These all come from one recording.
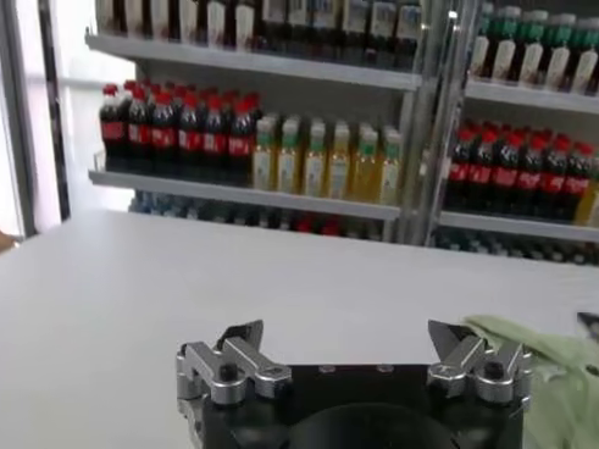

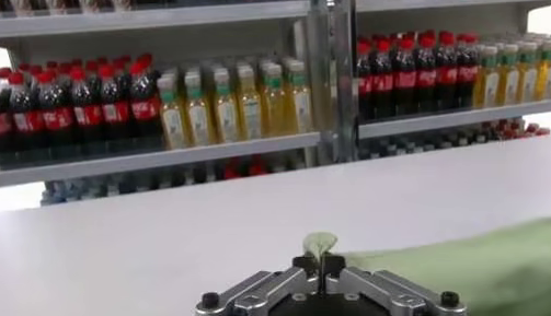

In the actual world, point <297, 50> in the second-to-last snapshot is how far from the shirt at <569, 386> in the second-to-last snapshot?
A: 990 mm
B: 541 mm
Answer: A
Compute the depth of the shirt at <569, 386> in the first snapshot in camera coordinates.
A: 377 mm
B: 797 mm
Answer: A
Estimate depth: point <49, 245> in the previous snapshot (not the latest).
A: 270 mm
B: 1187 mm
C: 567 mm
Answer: C
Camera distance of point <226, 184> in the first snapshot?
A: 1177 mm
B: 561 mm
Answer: A
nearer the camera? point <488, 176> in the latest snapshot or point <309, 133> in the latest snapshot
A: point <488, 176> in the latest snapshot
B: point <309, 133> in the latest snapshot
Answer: A
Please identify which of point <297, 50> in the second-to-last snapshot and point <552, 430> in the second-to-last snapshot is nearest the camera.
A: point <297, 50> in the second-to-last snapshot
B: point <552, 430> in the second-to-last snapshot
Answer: B
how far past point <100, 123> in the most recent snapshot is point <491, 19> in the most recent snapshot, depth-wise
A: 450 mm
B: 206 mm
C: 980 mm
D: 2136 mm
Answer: A
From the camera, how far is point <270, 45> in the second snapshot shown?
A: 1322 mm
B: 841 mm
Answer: A
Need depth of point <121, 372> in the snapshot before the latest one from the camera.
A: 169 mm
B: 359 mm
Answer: B
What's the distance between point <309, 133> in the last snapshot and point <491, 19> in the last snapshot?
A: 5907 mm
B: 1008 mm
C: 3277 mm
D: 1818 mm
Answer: B
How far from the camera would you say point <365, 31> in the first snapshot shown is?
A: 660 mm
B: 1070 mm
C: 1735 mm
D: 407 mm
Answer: B
